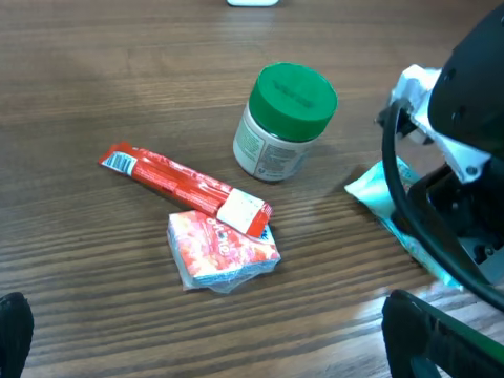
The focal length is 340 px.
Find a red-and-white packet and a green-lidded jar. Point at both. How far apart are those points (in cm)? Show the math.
Red-and-white packet: at (225, 203), depth ≈ 25.2 cm
Green-lidded jar: at (290, 108), depth ≈ 25.1 cm
Offset across the image ≈ 8.5 cm
Depth offset = 25.2 − 25.1 = 0.1 cm
Distance = √(offset across the image² + depth offset²) = √(8.5² + 0.1²) = 8.5 cm
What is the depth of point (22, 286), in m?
0.231
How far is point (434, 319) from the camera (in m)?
0.075
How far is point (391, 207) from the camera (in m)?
0.290
